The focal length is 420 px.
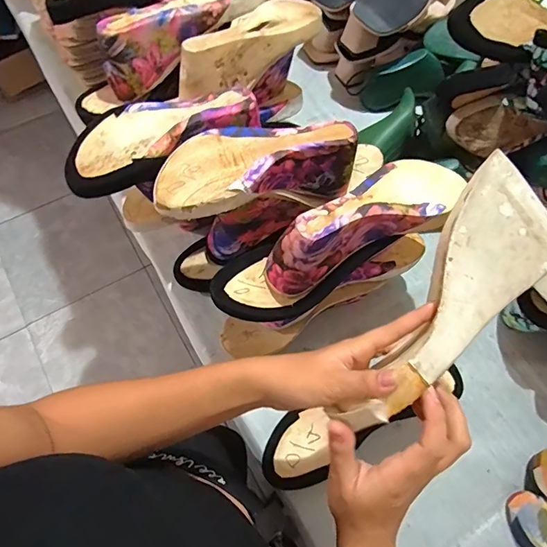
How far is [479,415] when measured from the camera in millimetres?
542

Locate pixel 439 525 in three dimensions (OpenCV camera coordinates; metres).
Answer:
(0.195, 0.296, 0.495)

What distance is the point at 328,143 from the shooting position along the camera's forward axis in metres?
0.434

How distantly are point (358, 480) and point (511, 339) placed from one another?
399mm

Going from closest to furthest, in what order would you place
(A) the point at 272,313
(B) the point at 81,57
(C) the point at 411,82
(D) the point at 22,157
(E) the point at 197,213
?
(E) the point at 197,213 < (A) the point at 272,313 < (B) the point at 81,57 < (C) the point at 411,82 < (D) the point at 22,157

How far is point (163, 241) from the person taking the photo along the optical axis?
24.65 inches

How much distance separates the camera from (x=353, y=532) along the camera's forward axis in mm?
302

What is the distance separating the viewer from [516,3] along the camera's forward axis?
49.3cm

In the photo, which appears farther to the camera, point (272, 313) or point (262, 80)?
point (262, 80)

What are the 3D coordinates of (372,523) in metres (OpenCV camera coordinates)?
(0.070, 0.176, 0.295)

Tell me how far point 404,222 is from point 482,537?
384 mm

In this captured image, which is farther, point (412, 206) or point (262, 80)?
point (262, 80)

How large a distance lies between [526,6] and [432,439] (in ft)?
1.711

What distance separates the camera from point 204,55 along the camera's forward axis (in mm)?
491

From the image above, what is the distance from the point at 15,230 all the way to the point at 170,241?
115.2cm

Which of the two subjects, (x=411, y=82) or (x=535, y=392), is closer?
(x=535, y=392)

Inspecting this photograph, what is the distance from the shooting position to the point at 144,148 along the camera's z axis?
1.356ft

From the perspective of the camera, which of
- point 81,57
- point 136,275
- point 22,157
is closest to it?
point 81,57

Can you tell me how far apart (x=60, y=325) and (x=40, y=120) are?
85.0 cm

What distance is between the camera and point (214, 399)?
0.332m

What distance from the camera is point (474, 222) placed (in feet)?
0.991

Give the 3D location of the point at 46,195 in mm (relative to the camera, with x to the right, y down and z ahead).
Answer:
(-834, -285, 1513)

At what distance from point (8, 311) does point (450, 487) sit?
1432 millimetres
